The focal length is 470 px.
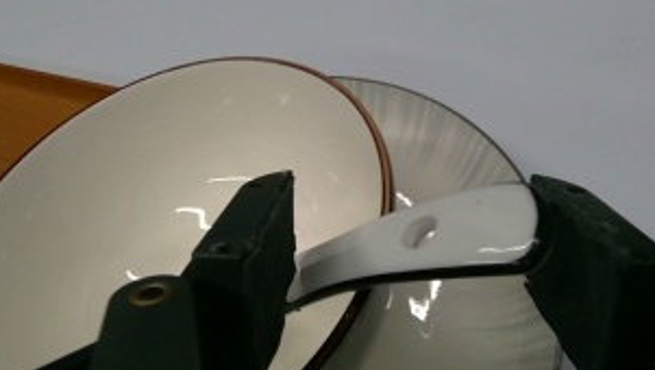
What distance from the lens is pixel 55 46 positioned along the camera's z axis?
0.334 metres

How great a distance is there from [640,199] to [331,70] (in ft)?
0.512

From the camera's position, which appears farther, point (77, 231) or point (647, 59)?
point (647, 59)

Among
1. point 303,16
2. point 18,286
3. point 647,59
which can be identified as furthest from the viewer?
point 303,16

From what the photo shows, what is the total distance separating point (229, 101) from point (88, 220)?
0.057 m

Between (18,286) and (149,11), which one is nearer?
(18,286)

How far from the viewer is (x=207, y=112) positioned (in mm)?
155

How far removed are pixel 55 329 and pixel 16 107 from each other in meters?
0.205

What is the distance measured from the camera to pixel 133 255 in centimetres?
16.0

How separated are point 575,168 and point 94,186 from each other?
17.6 cm

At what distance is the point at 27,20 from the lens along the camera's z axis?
1.205 ft

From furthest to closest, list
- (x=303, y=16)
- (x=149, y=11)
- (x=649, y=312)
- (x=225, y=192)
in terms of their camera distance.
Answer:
(x=149, y=11), (x=303, y=16), (x=225, y=192), (x=649, y=312)

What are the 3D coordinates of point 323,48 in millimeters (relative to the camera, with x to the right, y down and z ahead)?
(-2, -76, 264)

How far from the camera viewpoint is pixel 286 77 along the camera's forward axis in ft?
0.469

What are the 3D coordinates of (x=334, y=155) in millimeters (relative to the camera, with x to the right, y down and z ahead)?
(2, -9, 141)

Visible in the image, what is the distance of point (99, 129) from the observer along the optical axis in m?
0.153

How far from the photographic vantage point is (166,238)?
16.3cm

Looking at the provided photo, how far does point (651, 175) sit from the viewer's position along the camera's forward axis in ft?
0.577

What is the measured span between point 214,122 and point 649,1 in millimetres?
229

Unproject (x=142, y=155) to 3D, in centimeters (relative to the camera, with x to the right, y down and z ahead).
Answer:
(-5.9, -1.0, 15.7)

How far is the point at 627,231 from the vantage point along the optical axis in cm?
7.1

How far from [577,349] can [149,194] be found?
0.133 m

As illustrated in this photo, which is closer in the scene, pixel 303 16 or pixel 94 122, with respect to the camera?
pixel 94 122
